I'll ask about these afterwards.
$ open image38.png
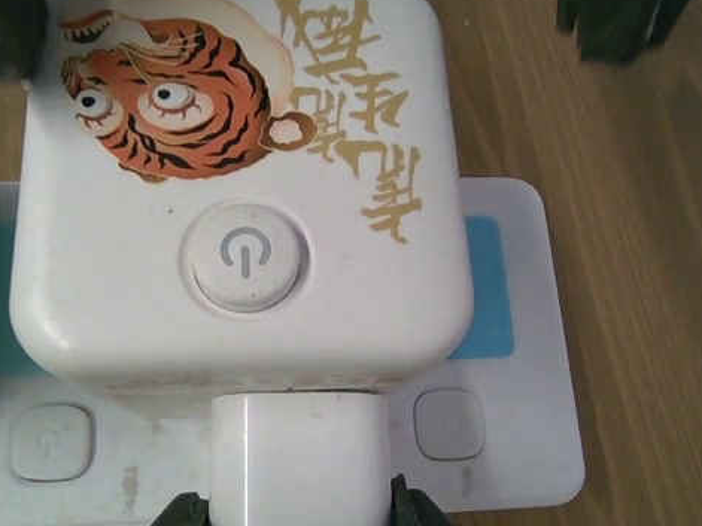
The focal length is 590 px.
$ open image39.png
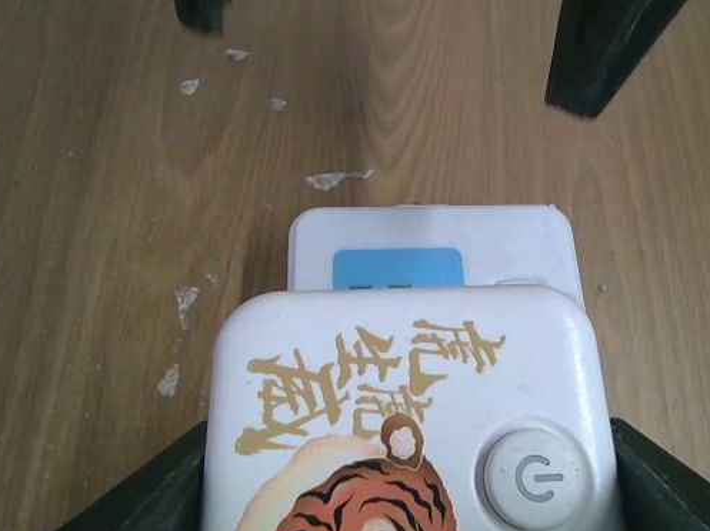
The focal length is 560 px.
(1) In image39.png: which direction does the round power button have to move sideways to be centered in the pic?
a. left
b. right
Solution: a.
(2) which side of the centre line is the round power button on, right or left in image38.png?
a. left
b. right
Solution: a.
